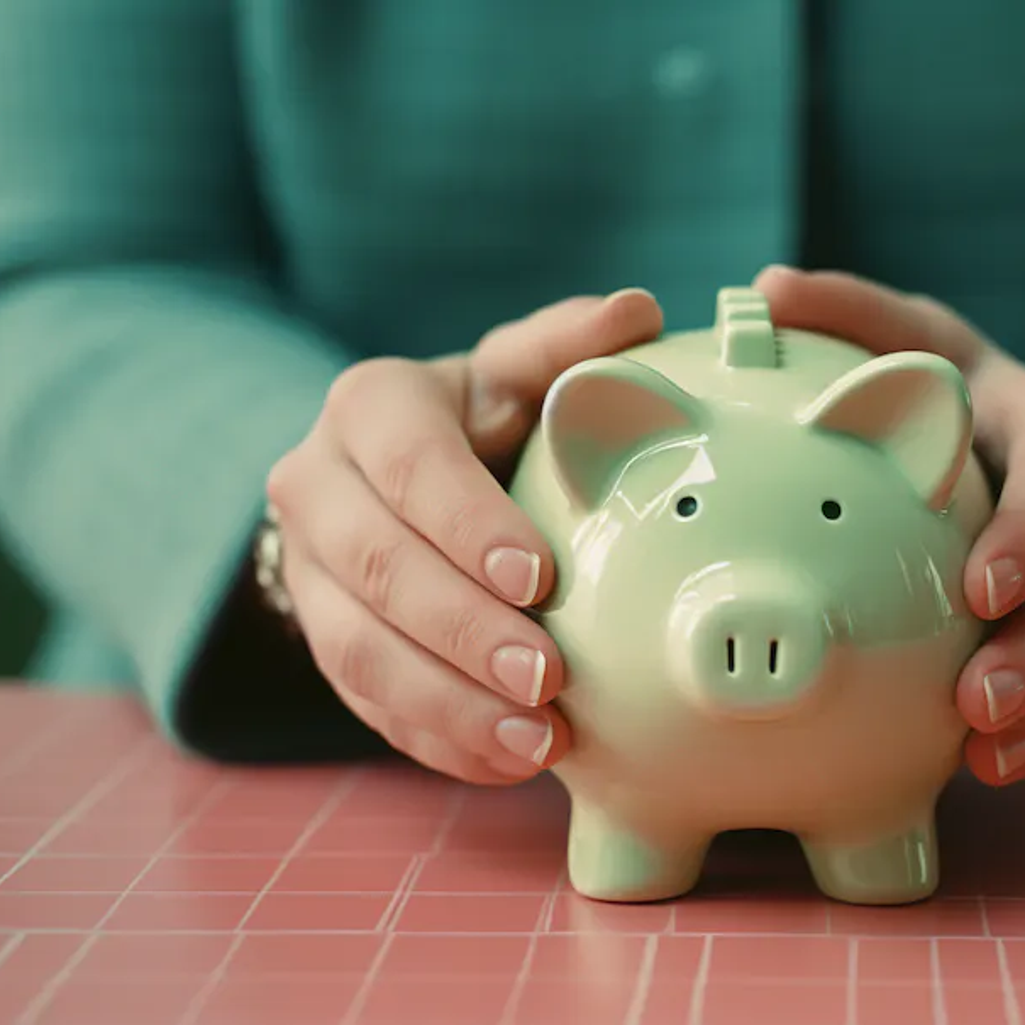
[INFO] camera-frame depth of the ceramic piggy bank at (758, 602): 587 millimeters.
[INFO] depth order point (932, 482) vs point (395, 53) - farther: Point (395, 53).
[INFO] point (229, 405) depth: 789 millimeters.
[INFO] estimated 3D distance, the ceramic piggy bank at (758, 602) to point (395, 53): 337 millimeters.
